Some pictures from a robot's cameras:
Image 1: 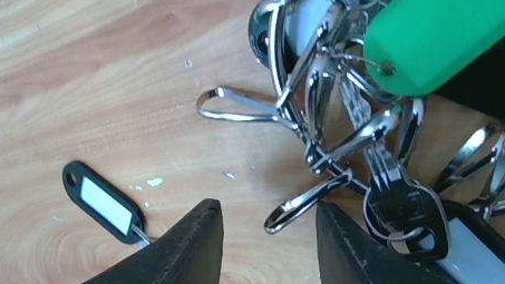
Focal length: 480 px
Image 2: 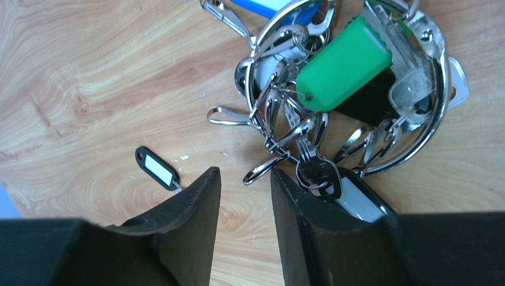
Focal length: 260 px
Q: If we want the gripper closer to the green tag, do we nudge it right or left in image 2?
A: right
